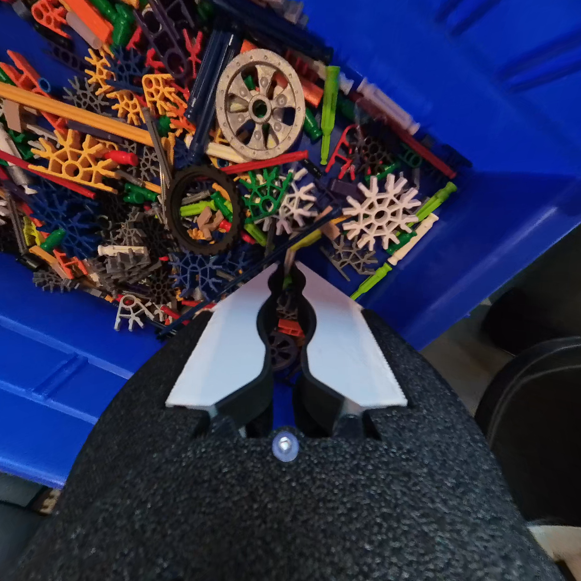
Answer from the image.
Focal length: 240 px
**Question:** What is the distance between the camera and the thin pale rod at column 288, row 258 in metres?
**Answer:** 0.135 m.

**Question:** Distance to the grey spoked wheel at column 260, row 105 exceeds distance to the blue bin at column 471, row 94 by how much in metres?
**Answer:** 0.030 m.

**Question:** What's the distance to the white snowflake connector at column 380, row 214 from the camera position in metres?
**Answer:** 0.130 m.

